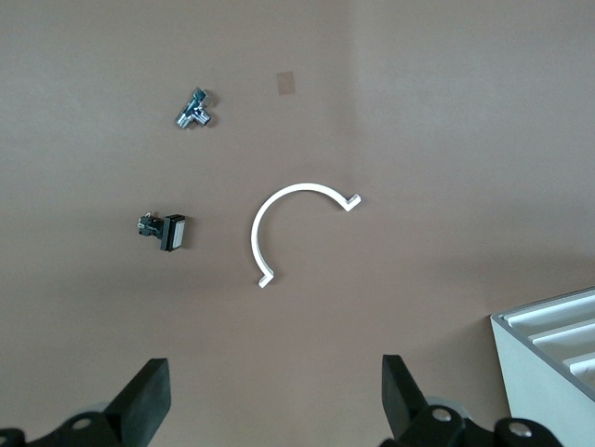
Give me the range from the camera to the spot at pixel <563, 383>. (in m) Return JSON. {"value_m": 0.42}
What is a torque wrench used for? A torque wrench is used to tighten a bolt or nut to a set torque.
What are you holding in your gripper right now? Nothing, it's empty.
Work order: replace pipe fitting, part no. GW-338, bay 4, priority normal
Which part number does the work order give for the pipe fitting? The part number for the pipe fitting is GW-338.
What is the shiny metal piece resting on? The shiny metal piece is resting on a plain brownish surface.
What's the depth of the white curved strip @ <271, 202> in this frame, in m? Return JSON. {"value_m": 0.53}
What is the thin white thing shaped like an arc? A curved strip with angled ends.
